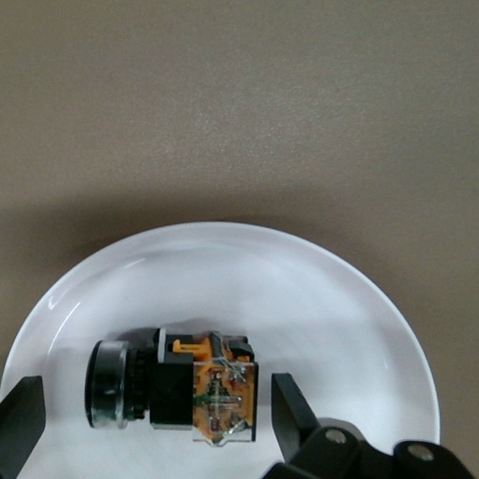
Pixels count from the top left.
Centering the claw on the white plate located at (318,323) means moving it 7 cm to the right and 2 cm up.
